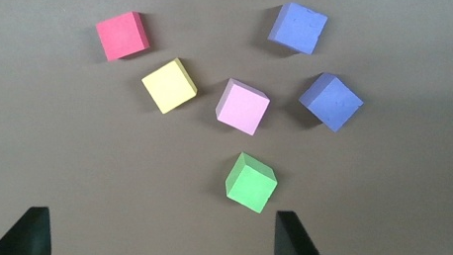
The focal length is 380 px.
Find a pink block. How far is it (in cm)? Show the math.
Pixel: (241, 106)
Opposite edges: (222, 97), (262, 116)
Size in pixels = √((262 − 222)² + (116 − 97)²) = 44 px
Real size ≈ 6.7 cm
Distance = focal length × real size / size in pixels = 380 × 6.7 / 44 = 57.9 cm
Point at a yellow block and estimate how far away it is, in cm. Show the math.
Pixel: (169, 84)
Opposite edges: (152, 97), (188, 75)
Size in pixels = √((188 − 152)² + (97 − 75)²) = 42 px
Real size ≈ 6.3 cm
Distance = focal length × real size / size in pixels = 380 × 6.3 / 42 = 57.0 cm
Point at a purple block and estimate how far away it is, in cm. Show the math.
Pixel: (327, 99)
Opposite edges: (313, 84), (349, 118)
Size in pixels = √((349 − 313)² + (118 − 84)²) = 50 px
Real size ≈ 7.5 cm
Distance = focal length × real size / size in pixels = 380 × 7.5 / 50 = 57.0 cm
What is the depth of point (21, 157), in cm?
67.4
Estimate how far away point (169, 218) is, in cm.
67.8
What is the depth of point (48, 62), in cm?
64.6
